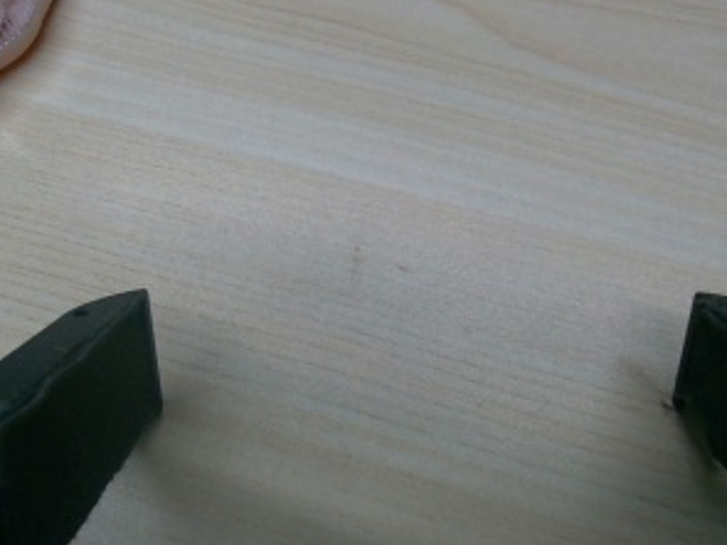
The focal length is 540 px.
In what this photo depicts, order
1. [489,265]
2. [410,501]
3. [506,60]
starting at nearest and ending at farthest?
[410,501] → [489,265] → [506,60]

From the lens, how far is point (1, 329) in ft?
0.348

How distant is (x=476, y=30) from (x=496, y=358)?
9.1 cm

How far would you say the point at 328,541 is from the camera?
8.9cm

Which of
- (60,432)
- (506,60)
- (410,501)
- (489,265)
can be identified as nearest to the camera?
(60,432)

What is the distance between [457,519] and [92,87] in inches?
5.11

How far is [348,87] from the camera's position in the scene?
13.4 cm

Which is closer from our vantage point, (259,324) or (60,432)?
(60,432)

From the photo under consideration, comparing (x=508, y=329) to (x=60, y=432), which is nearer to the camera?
(x=60, y=432)

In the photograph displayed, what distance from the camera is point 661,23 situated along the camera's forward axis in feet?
0.471

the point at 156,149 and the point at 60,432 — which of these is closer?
the point at 60,432

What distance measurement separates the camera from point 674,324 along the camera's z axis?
0.105 meters

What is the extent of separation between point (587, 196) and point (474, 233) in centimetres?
2.8

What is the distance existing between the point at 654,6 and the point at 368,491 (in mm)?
148

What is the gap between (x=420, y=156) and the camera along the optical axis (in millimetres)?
124

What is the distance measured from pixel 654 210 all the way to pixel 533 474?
0.211ft

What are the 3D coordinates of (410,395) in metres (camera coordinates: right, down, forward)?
(0.009, 0.023, 0.099)

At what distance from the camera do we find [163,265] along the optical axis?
0.112 meters

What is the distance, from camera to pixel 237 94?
13.3 centimetres

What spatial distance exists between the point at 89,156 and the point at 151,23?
0.150 ft

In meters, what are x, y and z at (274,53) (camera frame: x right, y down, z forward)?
(-0.023, -0.057, 0.140)

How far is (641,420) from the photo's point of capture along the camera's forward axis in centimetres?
9.7

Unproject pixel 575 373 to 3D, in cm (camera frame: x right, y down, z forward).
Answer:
(4.0, 1.9, 10.1)
